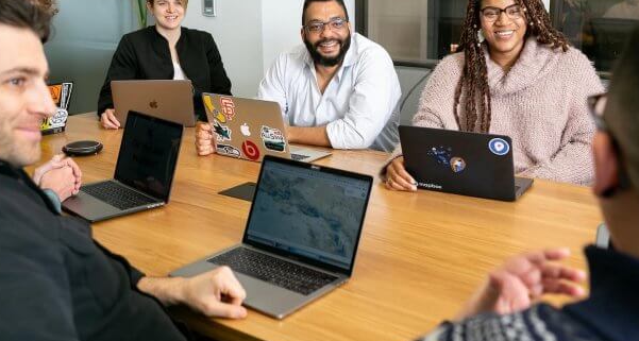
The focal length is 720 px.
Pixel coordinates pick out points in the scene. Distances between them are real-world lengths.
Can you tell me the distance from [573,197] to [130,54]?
8.26ft

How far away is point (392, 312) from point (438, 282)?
0.17 metres

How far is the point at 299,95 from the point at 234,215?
1425 millimetres

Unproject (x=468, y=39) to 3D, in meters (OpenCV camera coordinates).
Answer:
(0.57, -0.50, 2.75)

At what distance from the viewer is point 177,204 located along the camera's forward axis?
2083mm

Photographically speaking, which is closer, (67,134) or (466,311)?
(466,311)

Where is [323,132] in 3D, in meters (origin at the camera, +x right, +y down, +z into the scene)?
(0.02, -0.15, 2.81)

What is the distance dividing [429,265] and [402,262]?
6cm

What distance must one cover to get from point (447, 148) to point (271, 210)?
637 millimetres

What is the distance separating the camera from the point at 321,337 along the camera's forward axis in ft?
4.19

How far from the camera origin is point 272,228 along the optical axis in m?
1.64

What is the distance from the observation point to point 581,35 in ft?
12.6

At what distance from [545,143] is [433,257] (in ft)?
3.75

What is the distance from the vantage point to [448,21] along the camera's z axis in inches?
174

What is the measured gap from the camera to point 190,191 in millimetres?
2210

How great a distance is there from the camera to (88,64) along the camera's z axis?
5.47 metres

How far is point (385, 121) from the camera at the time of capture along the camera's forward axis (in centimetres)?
304

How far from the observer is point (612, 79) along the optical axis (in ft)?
2.32

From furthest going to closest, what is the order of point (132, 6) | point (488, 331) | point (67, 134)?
point (132, 6) > point (67, 134) > point (488, 331)

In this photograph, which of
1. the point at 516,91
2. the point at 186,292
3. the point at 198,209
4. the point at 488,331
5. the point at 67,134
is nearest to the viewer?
the point at 488,331

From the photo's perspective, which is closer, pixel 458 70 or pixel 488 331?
pixel 488 331

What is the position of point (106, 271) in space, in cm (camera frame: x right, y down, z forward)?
(-37, 18, 125)

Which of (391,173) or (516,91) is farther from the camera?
(516,91)
